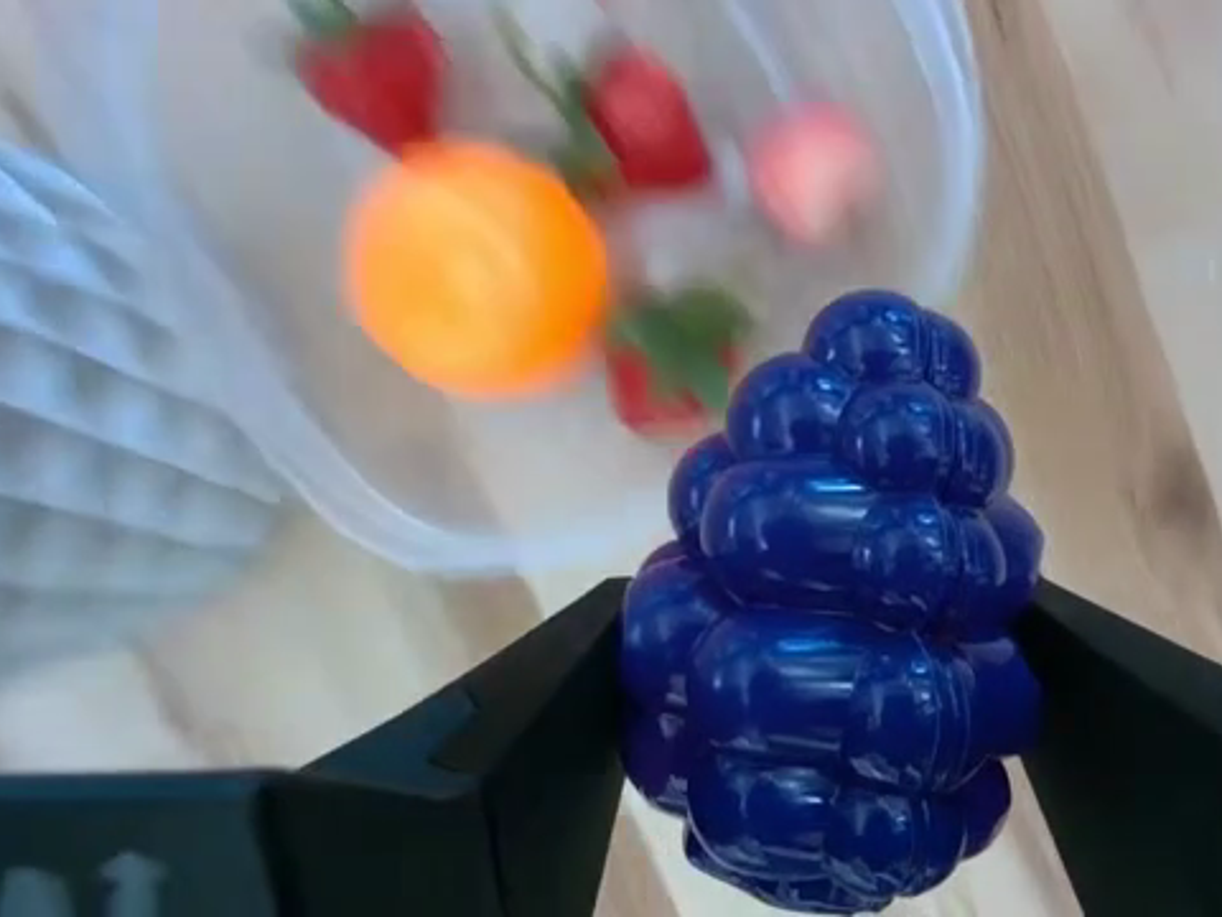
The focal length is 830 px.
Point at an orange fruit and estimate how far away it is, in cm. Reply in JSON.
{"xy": [477, 255], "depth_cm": 16.5}
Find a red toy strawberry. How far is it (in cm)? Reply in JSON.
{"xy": [367, 54], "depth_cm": 17.6}
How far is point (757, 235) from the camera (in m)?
0.201
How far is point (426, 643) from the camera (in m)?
0.240
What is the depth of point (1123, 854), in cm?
7.6
